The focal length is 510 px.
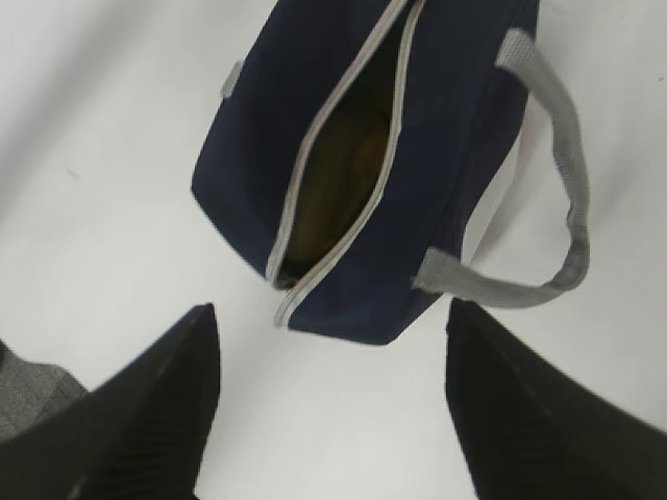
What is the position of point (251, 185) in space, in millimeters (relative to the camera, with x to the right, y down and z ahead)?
(-45, -24, 273)

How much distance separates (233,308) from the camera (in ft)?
1.536

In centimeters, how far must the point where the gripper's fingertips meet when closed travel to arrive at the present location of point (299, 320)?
15.0

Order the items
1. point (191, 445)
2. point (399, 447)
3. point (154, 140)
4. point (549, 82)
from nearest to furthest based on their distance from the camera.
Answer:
point (191, 445) → point (549, 82) → point (399, 447) → point (154, 140)

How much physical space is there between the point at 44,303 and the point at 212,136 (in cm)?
36.4

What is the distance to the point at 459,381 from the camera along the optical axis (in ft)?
0.360

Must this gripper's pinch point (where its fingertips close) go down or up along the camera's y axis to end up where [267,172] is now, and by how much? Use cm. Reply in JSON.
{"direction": "up", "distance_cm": 5.7}

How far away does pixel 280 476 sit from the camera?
42.6 centimetres

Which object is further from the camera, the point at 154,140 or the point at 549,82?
the point at 154,140

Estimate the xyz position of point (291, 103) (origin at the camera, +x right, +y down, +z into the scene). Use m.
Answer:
(-0.024, -0.068, 0.275)

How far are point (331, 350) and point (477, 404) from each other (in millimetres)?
344

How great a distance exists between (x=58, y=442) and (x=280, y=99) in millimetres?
227

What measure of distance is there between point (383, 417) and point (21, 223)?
43.3cm

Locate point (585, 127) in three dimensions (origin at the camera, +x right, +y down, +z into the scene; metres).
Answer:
(0.201, -0.083, 0.416)

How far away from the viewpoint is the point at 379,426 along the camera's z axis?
41.1 cm

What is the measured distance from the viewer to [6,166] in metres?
0.577

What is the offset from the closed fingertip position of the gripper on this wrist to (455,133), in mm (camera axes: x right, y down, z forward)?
(61, -74, 133)

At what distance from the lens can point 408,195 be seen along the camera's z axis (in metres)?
0.260

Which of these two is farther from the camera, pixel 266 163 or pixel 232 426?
pixel 232 426

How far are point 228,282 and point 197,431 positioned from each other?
379 millimetres

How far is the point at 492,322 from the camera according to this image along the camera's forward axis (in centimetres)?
10.6

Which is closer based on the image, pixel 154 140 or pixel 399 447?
pixel 399 447

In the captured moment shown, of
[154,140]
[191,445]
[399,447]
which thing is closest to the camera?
[191,445]

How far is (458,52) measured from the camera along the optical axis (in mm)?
260

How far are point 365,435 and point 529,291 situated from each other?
0.654ft

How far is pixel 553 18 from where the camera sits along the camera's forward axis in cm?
44.2

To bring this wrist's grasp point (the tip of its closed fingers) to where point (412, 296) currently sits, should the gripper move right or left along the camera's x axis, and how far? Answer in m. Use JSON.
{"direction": "right", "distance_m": 0.038}
